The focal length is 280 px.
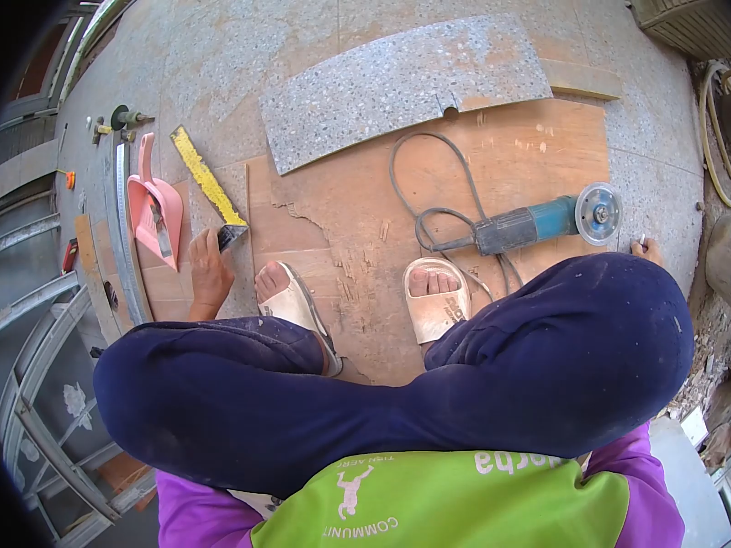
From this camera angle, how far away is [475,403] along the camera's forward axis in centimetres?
21.6

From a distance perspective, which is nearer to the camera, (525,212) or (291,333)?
(525,212)

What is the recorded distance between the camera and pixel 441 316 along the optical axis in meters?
0.471

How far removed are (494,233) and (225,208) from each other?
49.6 cm

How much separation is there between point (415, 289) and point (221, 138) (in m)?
0.514

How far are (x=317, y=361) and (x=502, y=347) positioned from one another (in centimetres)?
38.8

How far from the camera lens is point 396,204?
1.555 ft

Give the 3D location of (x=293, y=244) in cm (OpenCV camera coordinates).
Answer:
(-14.3, -5.8, 54.6)

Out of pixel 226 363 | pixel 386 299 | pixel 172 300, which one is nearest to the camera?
pixel 226 363

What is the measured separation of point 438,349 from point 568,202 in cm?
32.4

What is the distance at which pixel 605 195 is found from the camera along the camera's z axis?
1.036 ft

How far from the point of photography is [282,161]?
0.475m

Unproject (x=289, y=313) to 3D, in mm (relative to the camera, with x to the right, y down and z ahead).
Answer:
(-148, 75, 526)

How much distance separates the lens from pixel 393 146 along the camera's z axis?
43.8 cm

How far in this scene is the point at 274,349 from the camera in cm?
38.3

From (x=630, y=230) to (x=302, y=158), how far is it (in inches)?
26.71

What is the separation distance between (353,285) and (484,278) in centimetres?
25.0

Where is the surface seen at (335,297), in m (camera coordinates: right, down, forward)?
(-0.060, 0.047, 0.560)

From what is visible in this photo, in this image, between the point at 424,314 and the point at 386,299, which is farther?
the point at 386,299

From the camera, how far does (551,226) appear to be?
37.0 cm

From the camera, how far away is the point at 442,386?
0.950 feet

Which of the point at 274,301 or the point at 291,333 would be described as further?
the point at 274,301

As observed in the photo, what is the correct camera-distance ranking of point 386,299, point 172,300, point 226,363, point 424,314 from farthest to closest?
point 172,300 → point 386,299 → point 424,314 → point 226,363
